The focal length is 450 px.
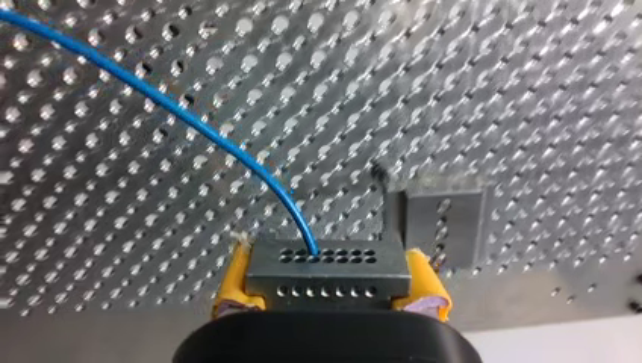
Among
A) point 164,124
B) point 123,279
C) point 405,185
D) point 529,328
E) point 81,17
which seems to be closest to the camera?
point 81,17

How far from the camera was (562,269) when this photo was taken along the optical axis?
0.355 m

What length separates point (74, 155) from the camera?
27.6cm

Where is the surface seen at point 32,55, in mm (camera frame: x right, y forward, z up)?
(-156, 245, 75)

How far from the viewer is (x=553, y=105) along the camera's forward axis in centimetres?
29.2

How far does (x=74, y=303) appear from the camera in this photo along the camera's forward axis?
32.5 cm

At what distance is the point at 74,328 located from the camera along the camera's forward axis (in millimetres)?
334

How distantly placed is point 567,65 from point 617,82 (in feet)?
0.123

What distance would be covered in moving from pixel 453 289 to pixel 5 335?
1.096 ft

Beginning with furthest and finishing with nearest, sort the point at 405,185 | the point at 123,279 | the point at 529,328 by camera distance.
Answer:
the point at 529,328 > the point at 123,279 > the point at 405,185

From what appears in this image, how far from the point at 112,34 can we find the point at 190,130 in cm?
6.6

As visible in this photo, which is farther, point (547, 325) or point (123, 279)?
point (547, 325)

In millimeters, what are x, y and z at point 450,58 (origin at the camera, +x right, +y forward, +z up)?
(76, 273, 81)

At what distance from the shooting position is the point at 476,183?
307 mm

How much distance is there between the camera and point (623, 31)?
273mm

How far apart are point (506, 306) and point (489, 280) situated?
3.4cm

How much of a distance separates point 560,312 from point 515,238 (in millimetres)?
93

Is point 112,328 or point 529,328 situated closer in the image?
point 112,328

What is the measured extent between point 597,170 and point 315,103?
0.664 feet

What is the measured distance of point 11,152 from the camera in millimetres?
270

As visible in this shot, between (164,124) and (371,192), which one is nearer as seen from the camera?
(164,124)

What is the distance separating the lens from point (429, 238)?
1.034ft

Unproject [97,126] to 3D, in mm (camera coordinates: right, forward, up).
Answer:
(-132, 268, 40)
